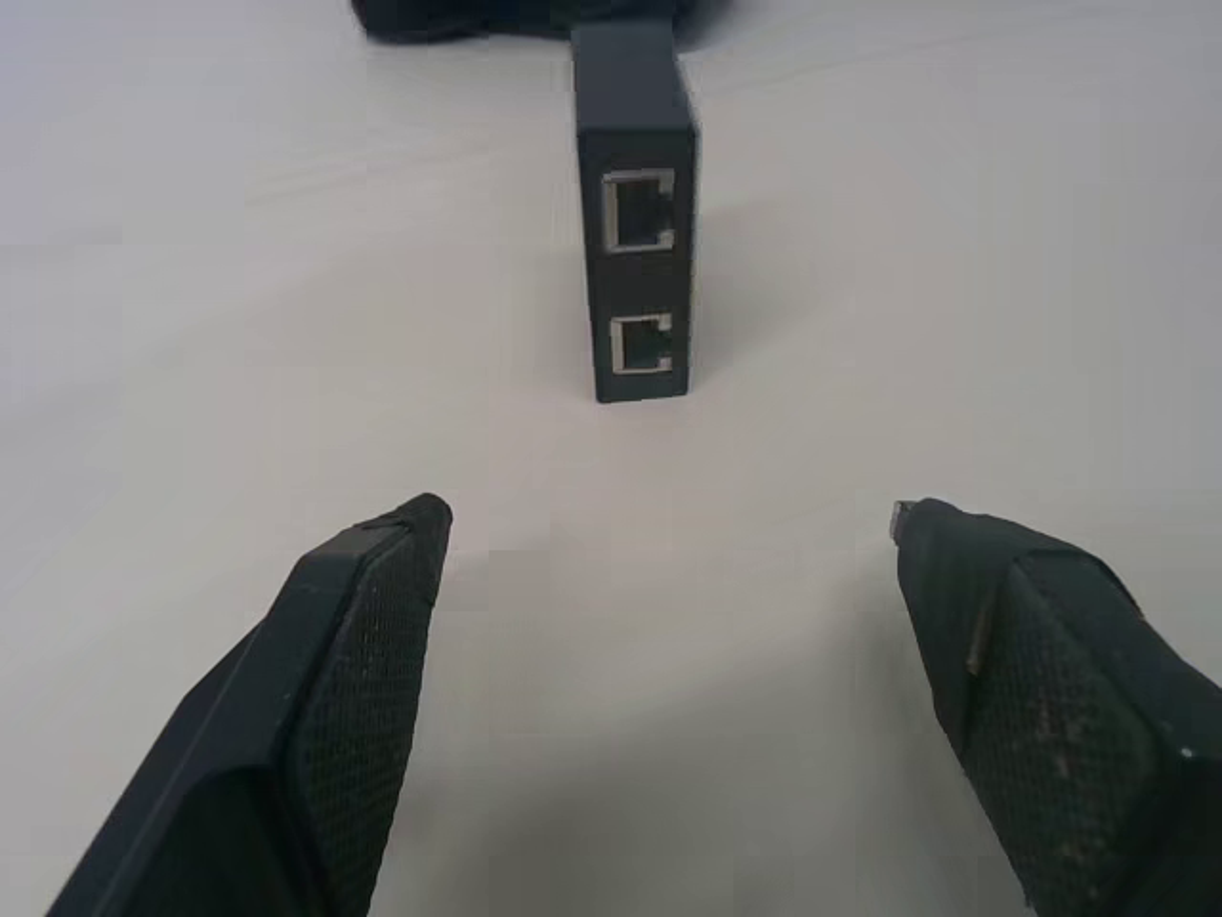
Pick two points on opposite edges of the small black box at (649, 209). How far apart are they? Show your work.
True size ≈ 1.9 cm
Endpoints: (583, 213), (693, 207)
Apparent size = √((693 − 583)² + (213 − 207)²) = 110 px
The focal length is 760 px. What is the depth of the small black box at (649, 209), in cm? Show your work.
Depth = focal length × true size / apparent size = 760 × 1.9 / 110 = 13.1 cm
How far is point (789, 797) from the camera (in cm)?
9.3
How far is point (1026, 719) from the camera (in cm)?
6.9
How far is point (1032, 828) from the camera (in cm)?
6.8
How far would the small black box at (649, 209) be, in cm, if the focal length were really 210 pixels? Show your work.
Depth = focal length × true size / apparent size = 210 × 1.9 / 110 = 3.6 cm
